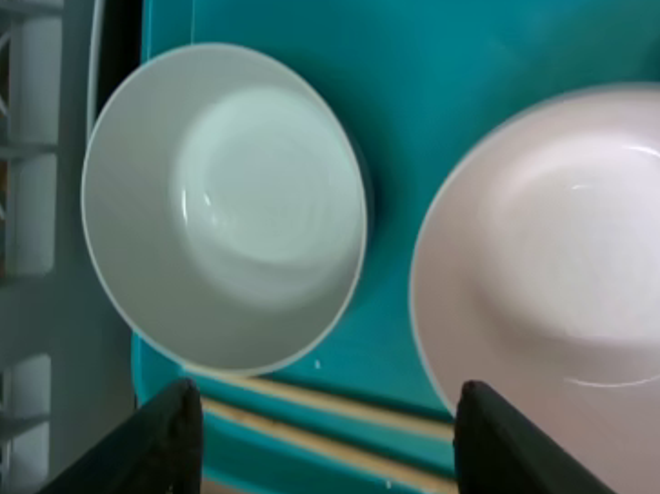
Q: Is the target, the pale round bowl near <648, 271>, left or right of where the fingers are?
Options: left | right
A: right
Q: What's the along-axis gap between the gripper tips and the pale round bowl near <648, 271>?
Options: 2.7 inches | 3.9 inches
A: 3.9 inches
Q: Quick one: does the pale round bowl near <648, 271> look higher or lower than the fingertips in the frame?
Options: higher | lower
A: higher
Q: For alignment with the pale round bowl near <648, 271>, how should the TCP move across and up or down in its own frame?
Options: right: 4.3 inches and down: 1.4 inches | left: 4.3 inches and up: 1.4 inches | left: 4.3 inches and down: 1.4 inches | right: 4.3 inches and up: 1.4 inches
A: right: 4.3 inches and down: 1.4 inches
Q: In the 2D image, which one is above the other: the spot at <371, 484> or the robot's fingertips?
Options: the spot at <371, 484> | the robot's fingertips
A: the robot's fingertips
